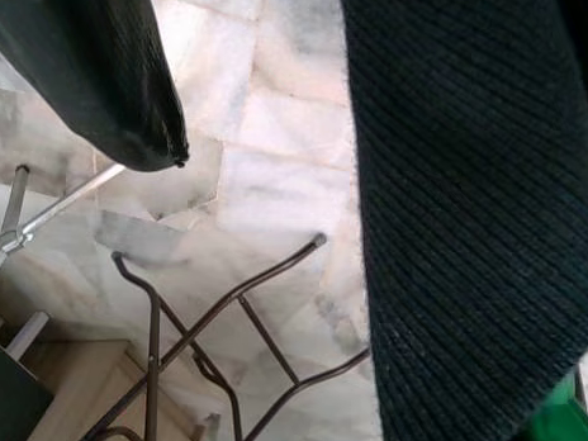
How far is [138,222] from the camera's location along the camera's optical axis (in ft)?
3.866

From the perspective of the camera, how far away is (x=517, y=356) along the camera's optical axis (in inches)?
2.59

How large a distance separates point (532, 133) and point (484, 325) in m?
0.026

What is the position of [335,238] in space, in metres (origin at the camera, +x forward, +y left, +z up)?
(1.086, -0.089, -0.040)

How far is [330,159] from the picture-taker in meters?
0.967

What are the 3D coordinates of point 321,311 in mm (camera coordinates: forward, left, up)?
(1257, -68, -225)

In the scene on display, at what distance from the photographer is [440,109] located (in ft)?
0.221

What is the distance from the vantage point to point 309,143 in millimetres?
954

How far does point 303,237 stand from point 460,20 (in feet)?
3.408

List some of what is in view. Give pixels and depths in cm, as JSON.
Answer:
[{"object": "black fabric", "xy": [475, 141], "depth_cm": 6.7}]

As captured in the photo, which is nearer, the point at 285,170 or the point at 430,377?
the point at 430,377

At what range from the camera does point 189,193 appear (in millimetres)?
1086

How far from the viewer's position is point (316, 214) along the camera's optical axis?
1056 millimetres

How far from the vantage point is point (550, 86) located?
65mm

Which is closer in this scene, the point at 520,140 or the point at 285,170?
the point at 520,140

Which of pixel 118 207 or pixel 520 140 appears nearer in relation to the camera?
pixel 520 140

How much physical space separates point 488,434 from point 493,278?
2.0 cm
